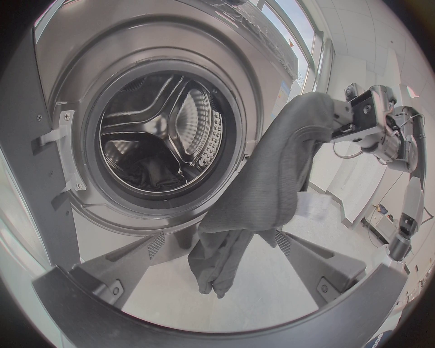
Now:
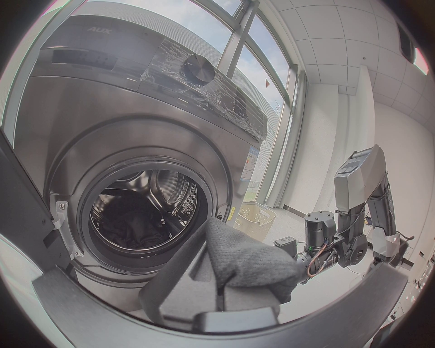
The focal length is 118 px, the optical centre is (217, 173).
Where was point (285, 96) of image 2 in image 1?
[310, 61]
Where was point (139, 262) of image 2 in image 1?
[153, 205]
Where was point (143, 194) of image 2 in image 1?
[161, 139]
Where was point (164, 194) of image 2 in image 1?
[183, 142]
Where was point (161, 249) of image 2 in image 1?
[178, 192]
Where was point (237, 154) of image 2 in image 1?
[269, 83]
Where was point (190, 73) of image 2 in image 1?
out of view
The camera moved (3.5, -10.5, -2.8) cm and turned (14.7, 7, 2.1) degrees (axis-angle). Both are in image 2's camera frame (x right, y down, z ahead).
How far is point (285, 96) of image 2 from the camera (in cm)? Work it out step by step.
In image 1: (310, 61)
Lens distortion: too large to triangulate
Depth ≈ 166.4 cm
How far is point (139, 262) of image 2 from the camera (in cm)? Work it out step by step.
In image 1: (153, 205)
Lens distortion: too large to triangulate
Depth ≈ 24.3 cm
